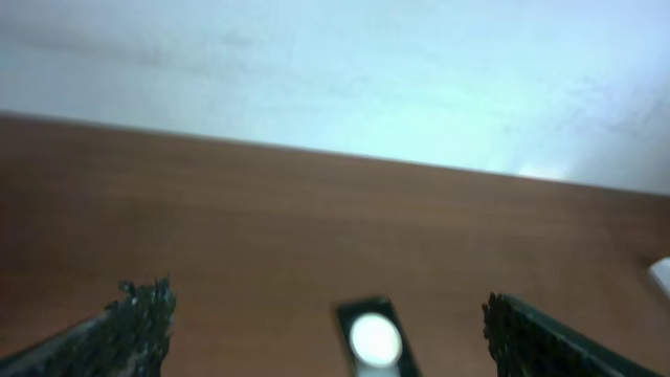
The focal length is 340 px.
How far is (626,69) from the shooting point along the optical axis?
50.5 cm

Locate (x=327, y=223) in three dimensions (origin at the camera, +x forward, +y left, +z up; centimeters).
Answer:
(48.6, 1.2, -4.9)

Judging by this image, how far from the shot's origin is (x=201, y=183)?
1.621 feet

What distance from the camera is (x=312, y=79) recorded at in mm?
500

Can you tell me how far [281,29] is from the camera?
0.449 m

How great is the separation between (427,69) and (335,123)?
162 millimetres

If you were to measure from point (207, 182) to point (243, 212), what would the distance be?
76 mm

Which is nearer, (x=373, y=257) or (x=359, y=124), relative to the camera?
(x=373, y=257)

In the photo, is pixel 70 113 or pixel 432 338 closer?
pixel 432 338

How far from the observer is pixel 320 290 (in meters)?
0.411

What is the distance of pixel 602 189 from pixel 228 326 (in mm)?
745

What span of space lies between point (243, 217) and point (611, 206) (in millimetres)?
681

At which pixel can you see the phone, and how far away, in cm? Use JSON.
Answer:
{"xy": [375, 340], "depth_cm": 37.3}

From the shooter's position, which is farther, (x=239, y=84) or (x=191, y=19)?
(x=239, y=84)

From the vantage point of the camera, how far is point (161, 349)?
0.297 feet

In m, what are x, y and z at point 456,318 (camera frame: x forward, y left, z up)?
(0.418, -0.150, -0.160)

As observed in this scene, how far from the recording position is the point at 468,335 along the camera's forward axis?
1.329 ft

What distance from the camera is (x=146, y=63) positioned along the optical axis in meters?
0.474
